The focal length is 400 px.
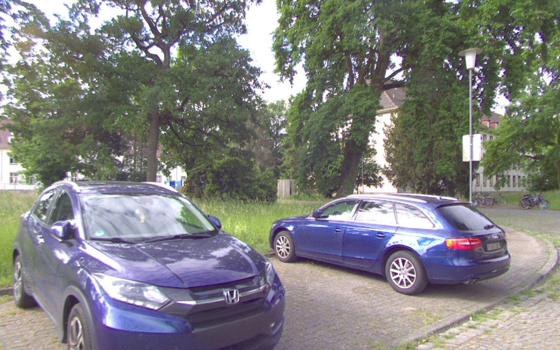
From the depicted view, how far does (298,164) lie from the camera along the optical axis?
25.9m

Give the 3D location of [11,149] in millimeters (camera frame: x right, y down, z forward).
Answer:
(-29926, -2741, 42397)

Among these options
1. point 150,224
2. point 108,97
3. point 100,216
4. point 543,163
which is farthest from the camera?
point 543,163

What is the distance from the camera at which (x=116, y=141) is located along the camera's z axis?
4429cm

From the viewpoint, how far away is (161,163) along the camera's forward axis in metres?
44.5

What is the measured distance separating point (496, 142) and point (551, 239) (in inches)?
1737

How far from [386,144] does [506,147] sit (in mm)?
16674

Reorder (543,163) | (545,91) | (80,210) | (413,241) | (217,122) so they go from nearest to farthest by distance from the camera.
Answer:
(80,210)
(413,241)
(217,122)
(545,91)
(543,163)

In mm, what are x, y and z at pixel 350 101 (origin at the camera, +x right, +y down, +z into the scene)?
(3751, -3784, 21593)

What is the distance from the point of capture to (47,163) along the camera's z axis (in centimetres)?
3929

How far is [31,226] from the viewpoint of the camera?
4.52 metres

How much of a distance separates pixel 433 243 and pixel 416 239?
288 millimetres

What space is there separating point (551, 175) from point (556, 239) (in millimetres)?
55211

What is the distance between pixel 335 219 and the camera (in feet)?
23.7

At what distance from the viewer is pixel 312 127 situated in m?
23.8

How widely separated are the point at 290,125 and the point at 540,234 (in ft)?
65.1

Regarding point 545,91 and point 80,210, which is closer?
point 80,210

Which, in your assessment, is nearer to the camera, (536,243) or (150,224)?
(150,224)

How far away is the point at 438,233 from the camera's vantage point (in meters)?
5.75

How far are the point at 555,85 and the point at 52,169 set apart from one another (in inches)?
2360

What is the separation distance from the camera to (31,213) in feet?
16.0

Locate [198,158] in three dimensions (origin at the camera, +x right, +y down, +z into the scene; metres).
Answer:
(-6.27, -1.21, 30.01)

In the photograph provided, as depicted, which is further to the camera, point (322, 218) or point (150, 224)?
point (322, 218)
